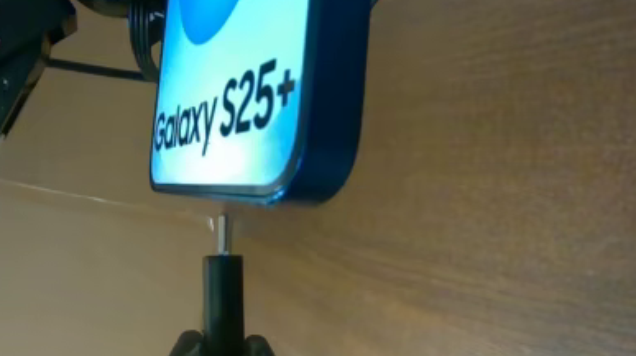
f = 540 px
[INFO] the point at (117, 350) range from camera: 31.8 inches
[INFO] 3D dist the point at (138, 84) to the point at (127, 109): 1.7 inches
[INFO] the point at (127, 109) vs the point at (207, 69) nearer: the point at (207, 69)
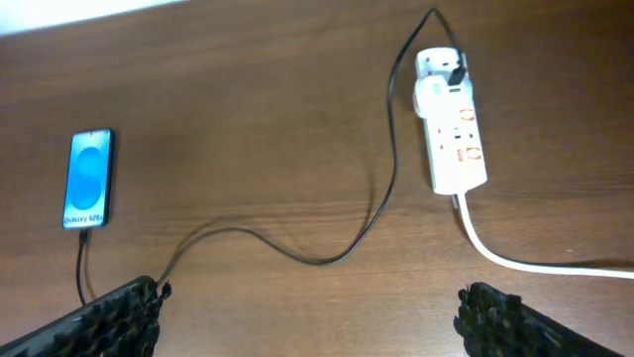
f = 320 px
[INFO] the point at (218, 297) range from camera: 17.6 inches
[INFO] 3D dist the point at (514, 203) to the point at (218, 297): 16.5 inches
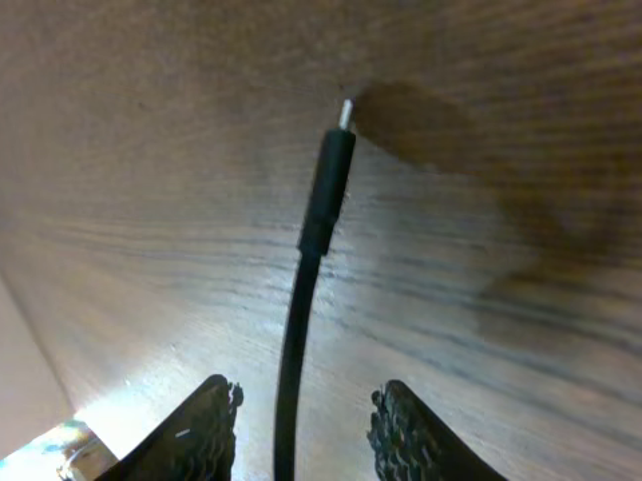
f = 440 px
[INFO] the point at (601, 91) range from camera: 2.5 inches
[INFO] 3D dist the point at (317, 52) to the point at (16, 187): 13.5 inches
